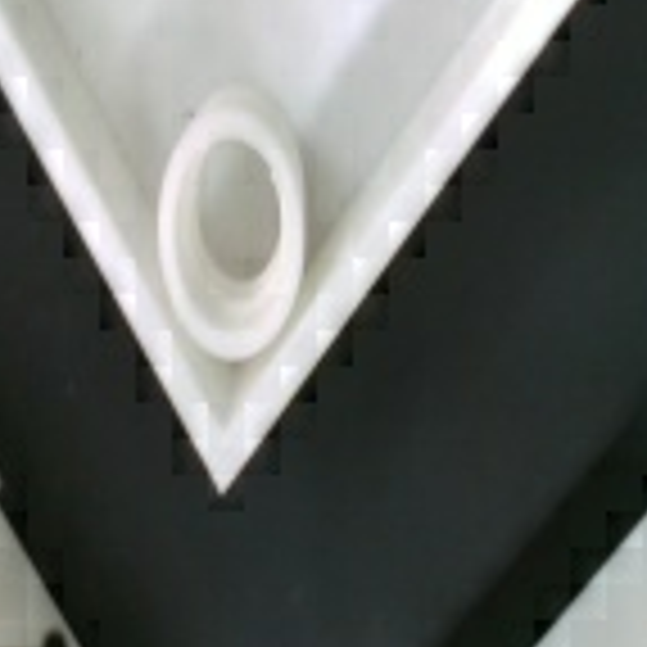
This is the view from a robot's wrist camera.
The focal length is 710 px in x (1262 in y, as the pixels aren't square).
**Question:** How far from the camera would you say the socket at <242, 223> is? Give it in centimetres.
**Answer:** 18.7

**Question:** Estimate the distance that separates the socket at <242, 223> and the point at <536, 617>. Give it in centimetres.
**Answer:** 10.8

**Question:** Does the tray at <400, 6> fall at a range of less than 7 cm from the camera? (Y/N)
**Answer:** N.

**Question:** What depth does the camera see the point at <481, 6> at? Give it in centimetres.
**Answer:** 18.0

